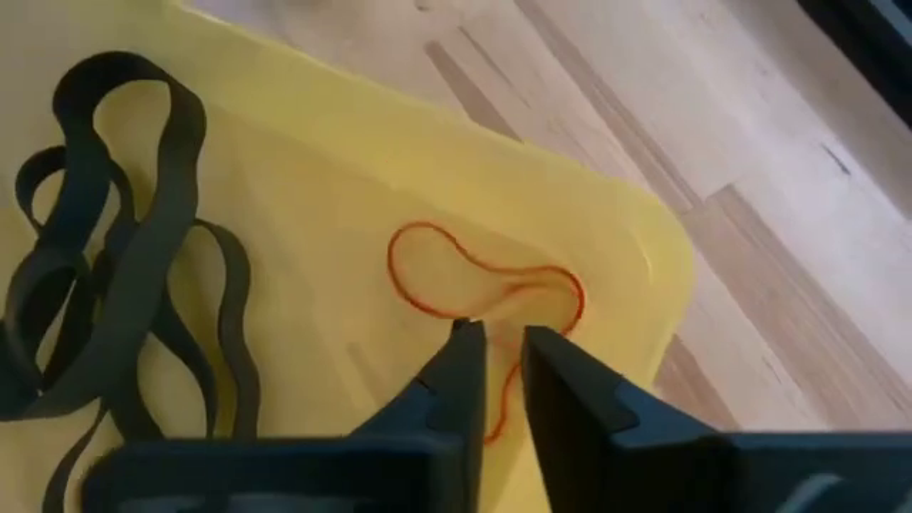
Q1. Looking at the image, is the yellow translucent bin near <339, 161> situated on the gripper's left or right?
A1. left

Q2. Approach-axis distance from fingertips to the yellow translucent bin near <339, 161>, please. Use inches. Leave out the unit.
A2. 3.7

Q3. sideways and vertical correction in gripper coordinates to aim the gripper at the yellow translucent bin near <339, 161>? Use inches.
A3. 2.4 to the left, 1.0 up

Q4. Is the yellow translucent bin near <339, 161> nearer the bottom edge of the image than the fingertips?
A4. no

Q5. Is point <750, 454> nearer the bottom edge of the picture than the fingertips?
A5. yes

